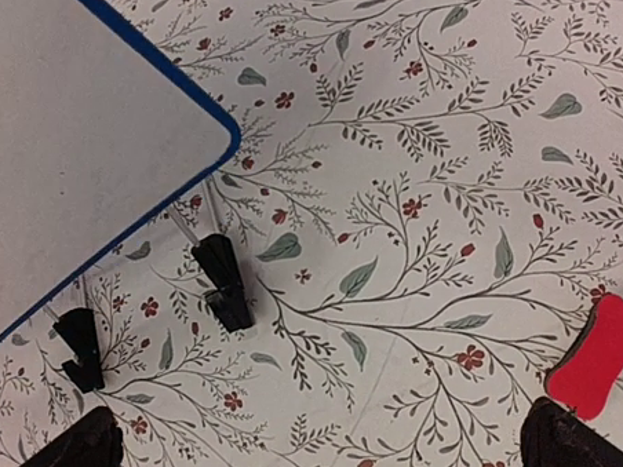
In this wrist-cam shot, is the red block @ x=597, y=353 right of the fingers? Yes.
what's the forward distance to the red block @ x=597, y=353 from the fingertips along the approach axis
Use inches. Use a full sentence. The forward distance from the fingertips along the gripper's axis to the red block @ x=597, y=353 is 3.9in.
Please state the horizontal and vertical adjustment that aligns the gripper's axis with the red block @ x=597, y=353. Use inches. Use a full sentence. To center the red block @ x=597, y=353 on the tool axis, the gripper moves 6.2in right and 3.4in down.
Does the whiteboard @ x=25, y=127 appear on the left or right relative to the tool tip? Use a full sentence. Relative to my fingers, the whiteboard @ x=25, y=127 is on my left.
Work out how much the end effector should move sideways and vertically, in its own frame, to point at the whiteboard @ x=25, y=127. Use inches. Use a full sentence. To center the whiteboard @ x=25, y=127 on the tool axis, the gripper moves 4.8in left and 1.6in up.
